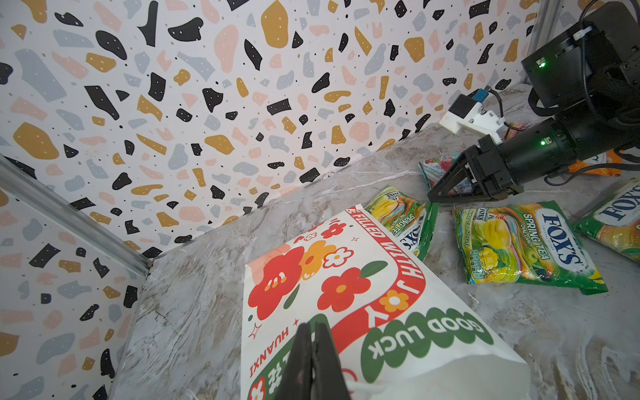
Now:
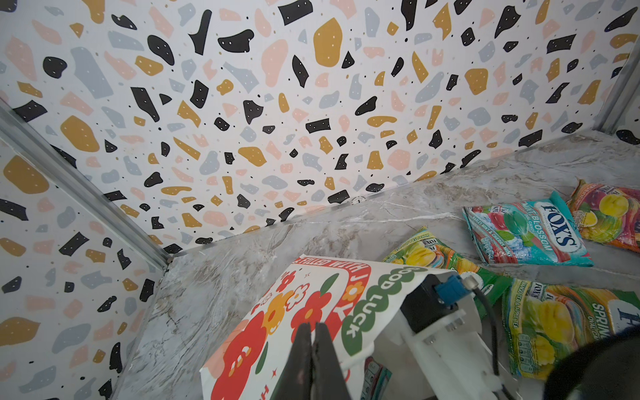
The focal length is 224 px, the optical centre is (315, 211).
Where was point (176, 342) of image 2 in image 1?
[167, 333]
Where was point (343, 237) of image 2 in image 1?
[317, 209]
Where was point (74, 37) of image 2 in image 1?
[17, 39]
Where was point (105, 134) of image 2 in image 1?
[63, 139]
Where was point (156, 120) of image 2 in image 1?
[116, 118]
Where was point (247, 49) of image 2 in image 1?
[198, 37]
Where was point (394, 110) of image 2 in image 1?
[347, 84]
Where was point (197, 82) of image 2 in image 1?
[153, 75]
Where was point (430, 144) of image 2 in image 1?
[385, 113]
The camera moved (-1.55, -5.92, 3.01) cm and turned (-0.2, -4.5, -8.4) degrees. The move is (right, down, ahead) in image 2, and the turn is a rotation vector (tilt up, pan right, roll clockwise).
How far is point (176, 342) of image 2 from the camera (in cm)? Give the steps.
Match in image 1: (167, 333)
Lens distortion: small, but non-square pixels can throw off triangulation
Estimated depth ≈ 44.4 cm
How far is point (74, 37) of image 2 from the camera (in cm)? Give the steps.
Match in image 1: (17, 39)
Lens distortion: small, but non-square pixels can throw off triangulation
Estimated depth ≈ 35.1 cm
